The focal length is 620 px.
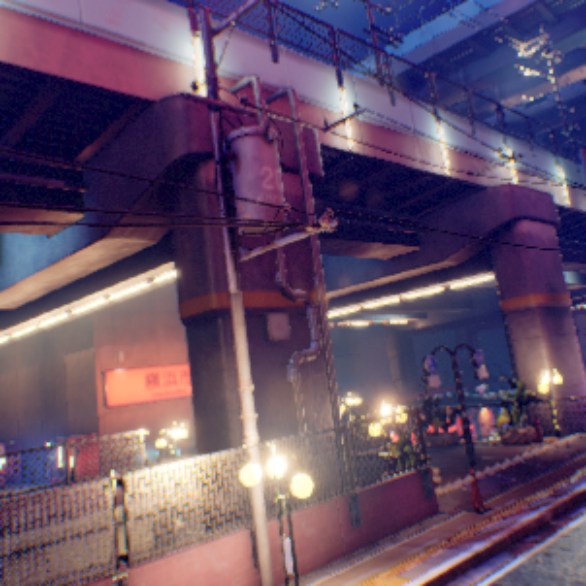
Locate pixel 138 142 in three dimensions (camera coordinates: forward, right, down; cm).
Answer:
(1356, -331, -334)

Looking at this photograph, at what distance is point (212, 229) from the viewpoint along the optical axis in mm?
12685

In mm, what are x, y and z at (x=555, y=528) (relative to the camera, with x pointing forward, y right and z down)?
(11713, 4979, 4375)

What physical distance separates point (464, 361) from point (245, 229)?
69.9 meters

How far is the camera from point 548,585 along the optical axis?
9081 mm

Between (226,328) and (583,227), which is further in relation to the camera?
(583,227)

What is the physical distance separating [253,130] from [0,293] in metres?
12.9

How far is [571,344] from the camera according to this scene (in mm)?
23312

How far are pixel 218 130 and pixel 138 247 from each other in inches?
238

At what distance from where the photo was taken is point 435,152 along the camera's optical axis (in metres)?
20.6

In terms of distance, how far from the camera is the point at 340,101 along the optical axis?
57.2 feet

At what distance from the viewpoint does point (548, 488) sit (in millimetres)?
14183

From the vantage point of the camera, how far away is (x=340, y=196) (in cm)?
2104

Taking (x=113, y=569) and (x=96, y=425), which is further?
(x=96, y=425)

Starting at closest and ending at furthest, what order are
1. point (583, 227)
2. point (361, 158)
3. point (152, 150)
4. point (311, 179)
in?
point (152, 150) < point (311, 179) < point (361, 158) < point (583, 227)

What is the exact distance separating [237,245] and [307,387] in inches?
173

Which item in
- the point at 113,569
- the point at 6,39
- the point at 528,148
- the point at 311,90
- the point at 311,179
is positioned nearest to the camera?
the point at 113,569

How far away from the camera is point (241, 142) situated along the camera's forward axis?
9.85m

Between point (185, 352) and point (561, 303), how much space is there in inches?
715

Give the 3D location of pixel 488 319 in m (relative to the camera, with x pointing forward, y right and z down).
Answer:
(59.14, 19.00, 2.29)

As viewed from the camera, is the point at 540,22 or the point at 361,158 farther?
the point at 540,22

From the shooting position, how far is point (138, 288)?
17.3 m

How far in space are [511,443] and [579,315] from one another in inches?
1821
